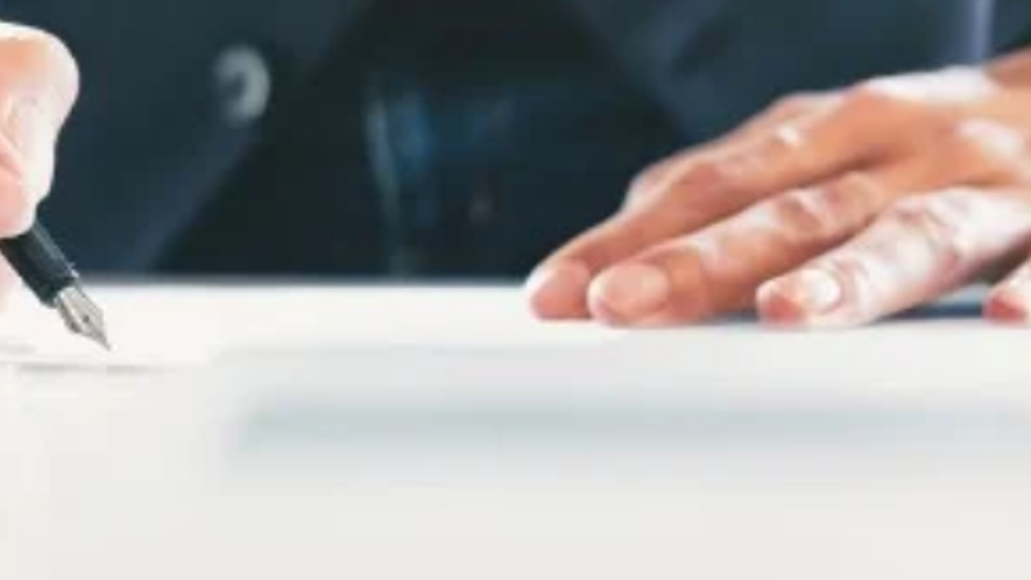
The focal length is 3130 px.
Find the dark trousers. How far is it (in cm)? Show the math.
Location: (439, 142)
Edge pixels: (168, 257), (621, 75)
Apparent span = √((621 − 168)² + (257 − 75)²) = 488 px
Physical span ≈ 15.1 cm
Depth = focal length × physical span ÷ apparent span = 3130 × 15.1 ÷ 488 = 96.9 cm
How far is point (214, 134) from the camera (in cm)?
94.1
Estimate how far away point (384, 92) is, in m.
0.957
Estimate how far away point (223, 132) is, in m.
0.940
